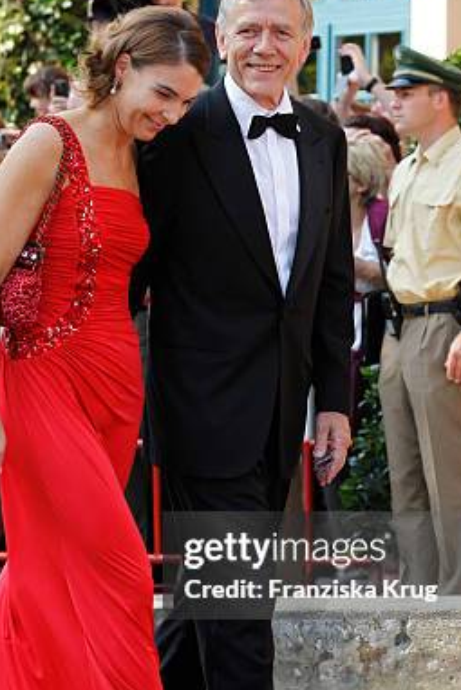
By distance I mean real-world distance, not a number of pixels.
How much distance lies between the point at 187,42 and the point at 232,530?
3.61ft

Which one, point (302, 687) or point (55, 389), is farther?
point (302, 687)

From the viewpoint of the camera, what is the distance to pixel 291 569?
8965 mm

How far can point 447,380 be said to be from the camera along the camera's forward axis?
864cm

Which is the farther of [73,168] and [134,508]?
[134,508]

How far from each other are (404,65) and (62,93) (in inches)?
133

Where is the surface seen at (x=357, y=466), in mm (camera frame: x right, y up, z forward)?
(465, -448, 9468)

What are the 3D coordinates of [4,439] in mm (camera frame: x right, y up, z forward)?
(-489, -205, 5587)

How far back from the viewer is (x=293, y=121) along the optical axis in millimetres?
5898

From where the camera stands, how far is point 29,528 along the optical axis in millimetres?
5682

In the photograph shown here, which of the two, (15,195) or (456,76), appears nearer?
(15,195)

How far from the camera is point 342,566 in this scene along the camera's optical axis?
910cm

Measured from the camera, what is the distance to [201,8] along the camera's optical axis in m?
17.5

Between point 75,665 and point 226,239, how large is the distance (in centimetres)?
101

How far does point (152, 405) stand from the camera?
587cm

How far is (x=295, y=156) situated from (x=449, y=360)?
9.01ft

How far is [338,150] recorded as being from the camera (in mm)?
6025

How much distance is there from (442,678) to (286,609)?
0.56 metres

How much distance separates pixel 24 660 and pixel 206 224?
1.05 metres

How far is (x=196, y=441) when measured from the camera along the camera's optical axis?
5.75 meters

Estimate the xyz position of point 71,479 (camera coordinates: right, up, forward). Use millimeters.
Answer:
(-346, -293, 5616)
